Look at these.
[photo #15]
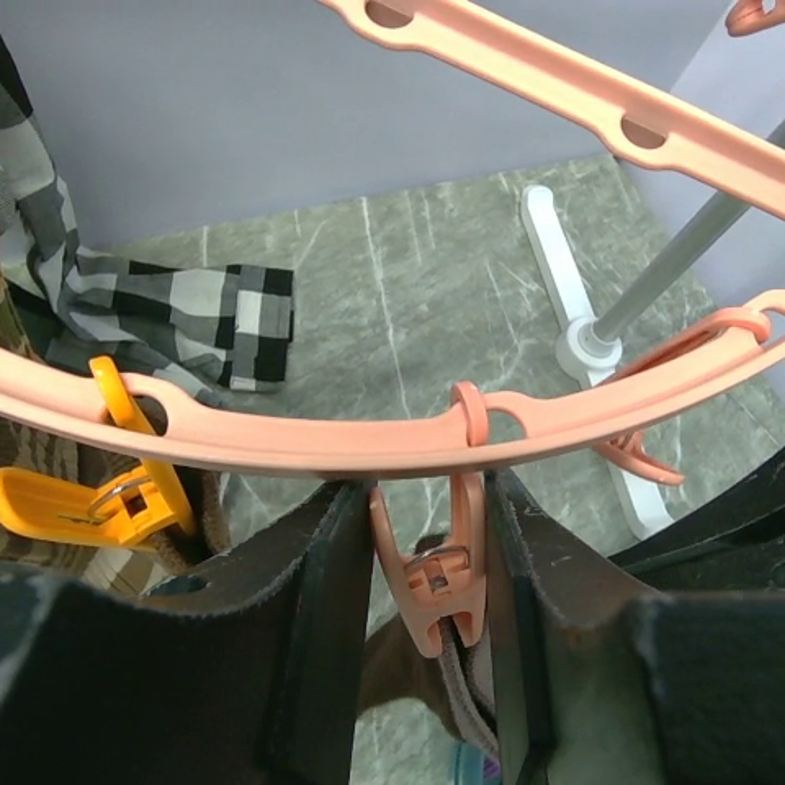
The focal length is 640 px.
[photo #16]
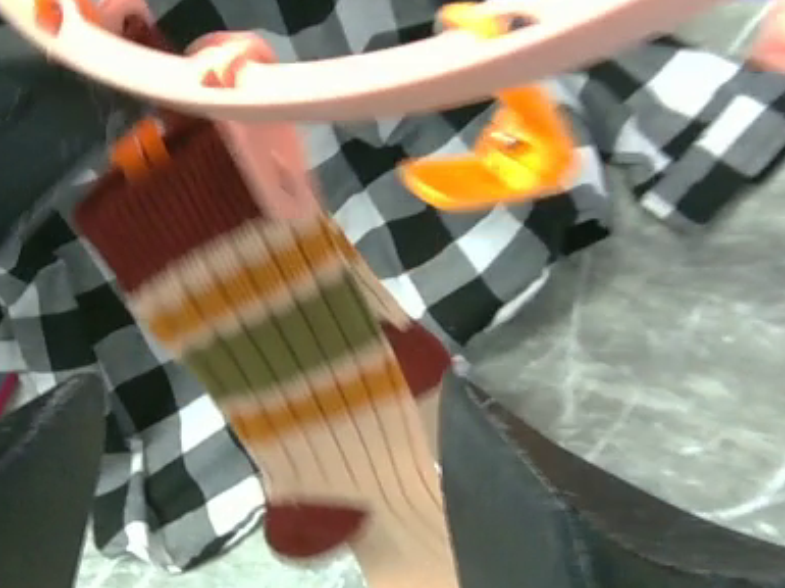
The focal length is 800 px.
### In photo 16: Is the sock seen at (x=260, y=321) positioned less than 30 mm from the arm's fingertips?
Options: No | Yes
No

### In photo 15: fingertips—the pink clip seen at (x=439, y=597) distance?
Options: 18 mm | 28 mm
28 mm

